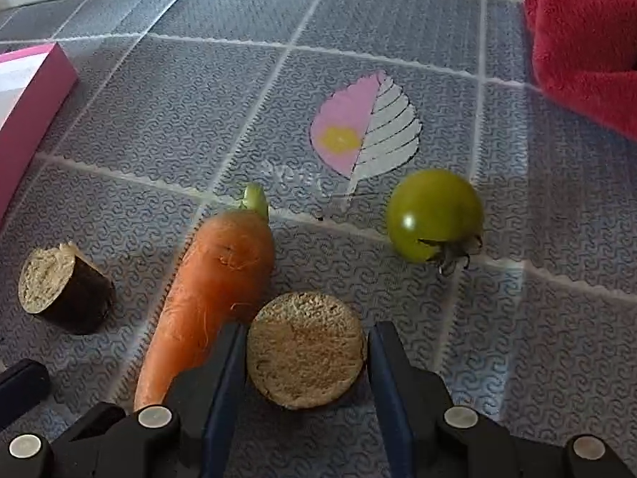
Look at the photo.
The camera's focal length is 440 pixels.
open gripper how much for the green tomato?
Something like 3.2 cm.
